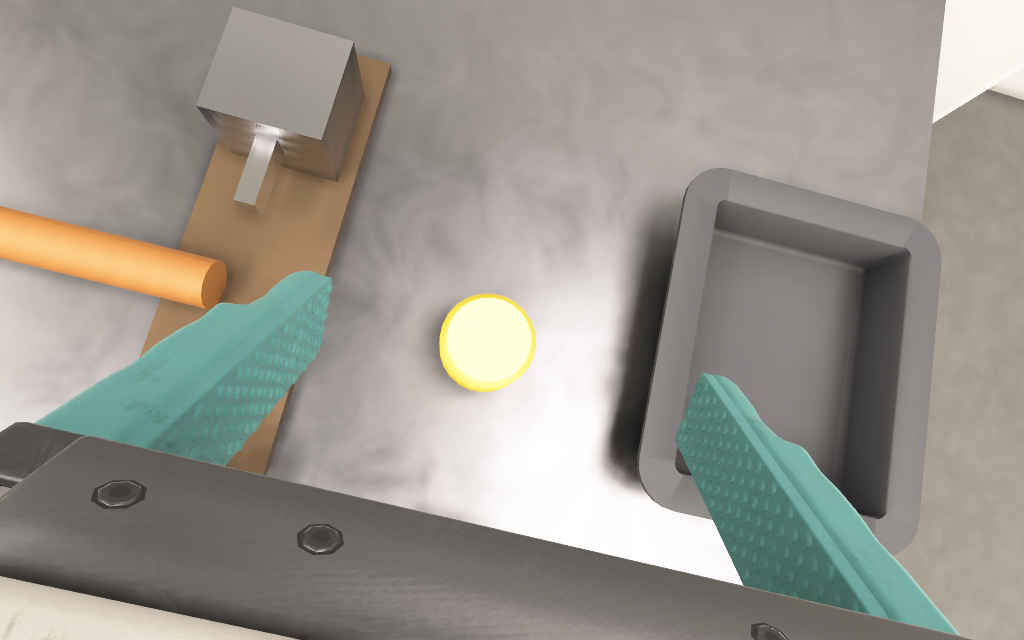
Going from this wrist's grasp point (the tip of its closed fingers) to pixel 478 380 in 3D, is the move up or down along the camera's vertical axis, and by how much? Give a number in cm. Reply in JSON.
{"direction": "down", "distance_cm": 2.3}

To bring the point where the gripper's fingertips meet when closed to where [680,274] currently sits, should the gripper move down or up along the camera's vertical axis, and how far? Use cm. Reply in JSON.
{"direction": "up", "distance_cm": 4.0}

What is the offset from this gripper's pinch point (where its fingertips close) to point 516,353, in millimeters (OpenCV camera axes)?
(3, 7, 182)

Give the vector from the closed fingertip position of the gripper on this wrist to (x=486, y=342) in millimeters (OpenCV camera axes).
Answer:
(-15, 1, 181)

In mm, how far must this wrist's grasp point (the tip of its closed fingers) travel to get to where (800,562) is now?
94

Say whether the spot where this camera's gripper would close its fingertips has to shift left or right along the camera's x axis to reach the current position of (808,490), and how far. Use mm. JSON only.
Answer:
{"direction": "right", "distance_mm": 61}

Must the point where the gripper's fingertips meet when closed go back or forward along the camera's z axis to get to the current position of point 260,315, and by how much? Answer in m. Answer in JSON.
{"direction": "back", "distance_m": 0.047}

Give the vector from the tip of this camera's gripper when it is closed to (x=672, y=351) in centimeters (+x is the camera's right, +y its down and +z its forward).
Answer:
(9.7, 0.6, 18.7)

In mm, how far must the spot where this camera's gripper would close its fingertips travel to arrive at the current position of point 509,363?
181

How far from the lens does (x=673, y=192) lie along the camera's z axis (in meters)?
0.446

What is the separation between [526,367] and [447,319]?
55 millimetres

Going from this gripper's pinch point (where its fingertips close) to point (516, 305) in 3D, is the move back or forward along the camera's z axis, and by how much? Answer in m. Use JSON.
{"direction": "forward", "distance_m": 0.190}

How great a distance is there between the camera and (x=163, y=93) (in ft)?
1.356

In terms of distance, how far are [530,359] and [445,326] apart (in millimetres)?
54

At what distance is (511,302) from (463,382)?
5.6cm

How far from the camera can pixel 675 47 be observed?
0.467 m

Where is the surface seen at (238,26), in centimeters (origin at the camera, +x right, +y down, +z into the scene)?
(-15.6, -16.7, 35.4)

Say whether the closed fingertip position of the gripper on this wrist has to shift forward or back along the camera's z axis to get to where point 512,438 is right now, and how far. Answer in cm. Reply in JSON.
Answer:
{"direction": "forward", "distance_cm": 21.6}

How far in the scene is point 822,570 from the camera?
0.357ft

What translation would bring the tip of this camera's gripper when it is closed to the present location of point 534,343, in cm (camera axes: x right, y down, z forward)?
(1.4, 0.2, 18.8)
